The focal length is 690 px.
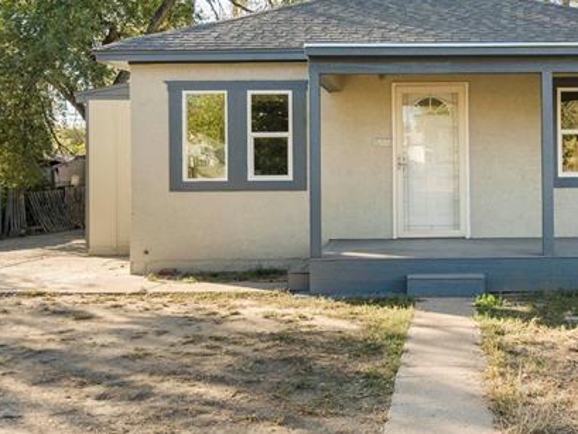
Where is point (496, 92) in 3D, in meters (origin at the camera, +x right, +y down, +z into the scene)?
(3.00, -1.80, 9.58)

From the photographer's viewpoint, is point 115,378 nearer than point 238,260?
Yes

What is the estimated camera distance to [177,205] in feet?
35.4

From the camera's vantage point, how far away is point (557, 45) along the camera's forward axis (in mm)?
7698

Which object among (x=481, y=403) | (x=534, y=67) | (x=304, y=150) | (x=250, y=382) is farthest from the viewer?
(x=304, y=150)

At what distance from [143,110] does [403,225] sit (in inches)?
164

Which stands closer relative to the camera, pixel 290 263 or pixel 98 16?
pixel 290 263

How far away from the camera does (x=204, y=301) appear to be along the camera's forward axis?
28.6ft

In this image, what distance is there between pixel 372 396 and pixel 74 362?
8.84 ft

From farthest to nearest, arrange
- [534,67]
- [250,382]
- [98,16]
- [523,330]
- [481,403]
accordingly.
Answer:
[98,16] → [534,67] → [523,330] → [250,382] → [481,403]

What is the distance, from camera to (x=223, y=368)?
5809 millimetres

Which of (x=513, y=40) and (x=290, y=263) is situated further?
(x=290, y=263)

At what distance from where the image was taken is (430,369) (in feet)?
17.6

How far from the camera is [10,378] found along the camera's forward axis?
593 cm

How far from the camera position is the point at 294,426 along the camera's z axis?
14.5 feet

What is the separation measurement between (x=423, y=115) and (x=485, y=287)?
9.82ft

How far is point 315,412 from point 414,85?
20.7ft

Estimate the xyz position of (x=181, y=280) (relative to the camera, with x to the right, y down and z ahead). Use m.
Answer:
(-1.40, 0.85, 10.27)

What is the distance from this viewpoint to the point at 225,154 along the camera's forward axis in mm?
10598

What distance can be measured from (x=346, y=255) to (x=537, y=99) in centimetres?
362

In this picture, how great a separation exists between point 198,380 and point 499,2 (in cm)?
827

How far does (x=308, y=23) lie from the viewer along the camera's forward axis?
10.7 meters

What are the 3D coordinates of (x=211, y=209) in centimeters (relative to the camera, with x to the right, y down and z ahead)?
(-106, -13, 1071)
